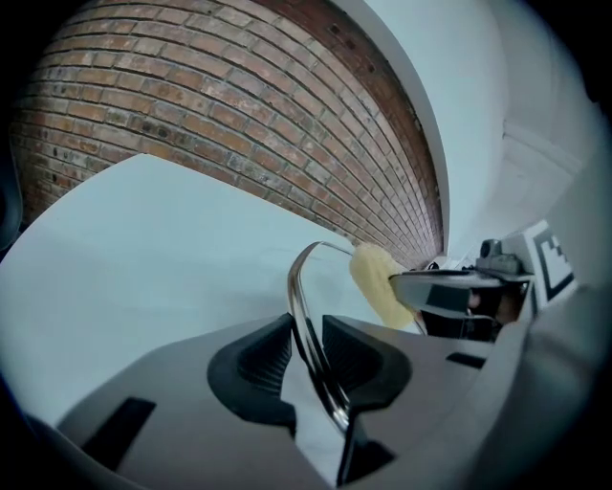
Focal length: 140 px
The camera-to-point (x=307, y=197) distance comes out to 606mm.
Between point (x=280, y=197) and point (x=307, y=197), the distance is 117mm.
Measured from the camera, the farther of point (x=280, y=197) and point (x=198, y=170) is point (x=280, y=197).
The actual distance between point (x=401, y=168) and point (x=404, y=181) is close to 99mm.
